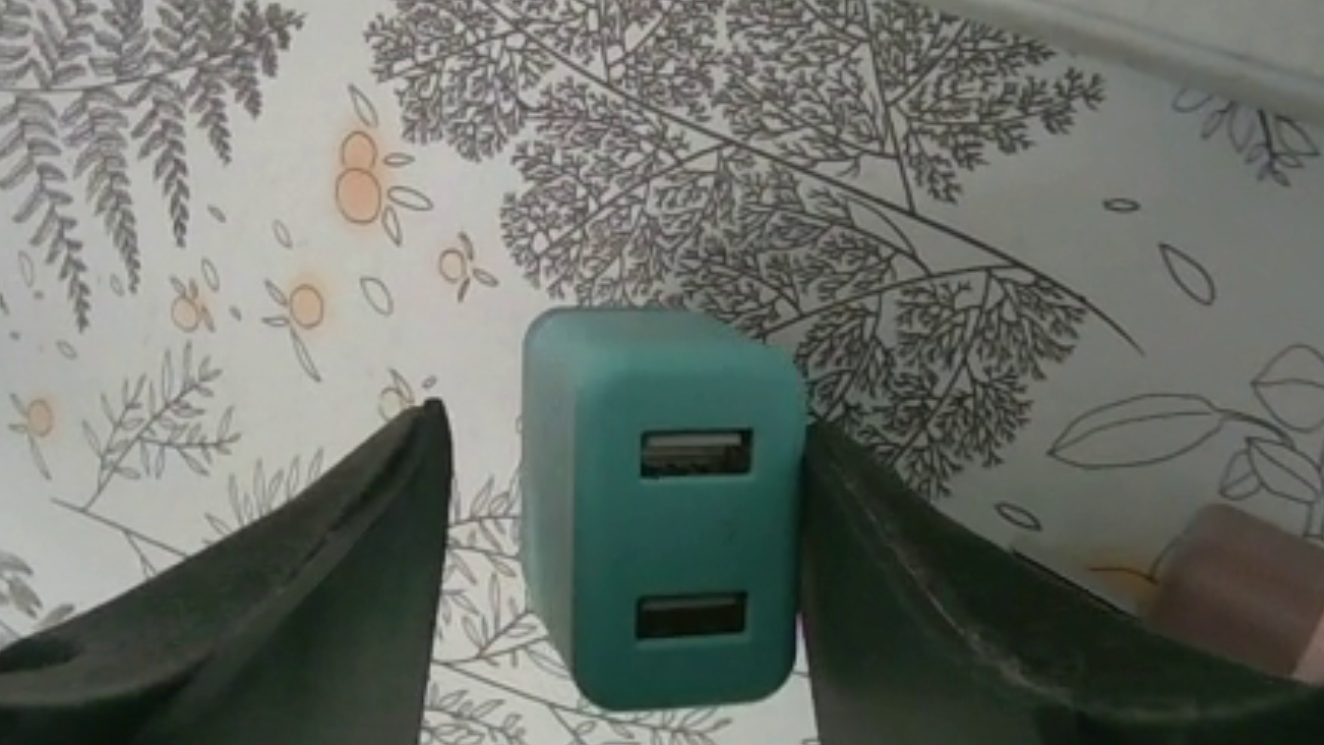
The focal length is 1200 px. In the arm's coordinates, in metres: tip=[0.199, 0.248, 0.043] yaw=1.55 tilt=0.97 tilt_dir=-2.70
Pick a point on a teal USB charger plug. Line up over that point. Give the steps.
Teal USB charger plug: at (660, 508)
Where the gripper would land: (617, 445)
Offset right in the picture ≈ 0.015 m
Offset up in the picture ≈ -0.004 m
Picture right, in the arm's axes = (cos(yaw), sin(yaw)) = (cos(1.55), sin(1.55)) = (0.021, 1.000)
Picture up, in the arm's axes = (-sin(yaw), cos(yaw)) = (-1.000, 0.021)
Move = offset right × picture right + offset up × picture up = 0.015 × (0.021, 1.000) + (-0.004) × (-1.000, 0.021) = (0.004, 0.015) m
Target = tip + move = (0.199, 0.248) + (0.004, 0.015) = (0.203, 0.263) m
Length of the move = √(0.004² + 0.015²) = 0.016 m
Already lined up (within 0.02 m)? 0.016 < 0.02, so yes
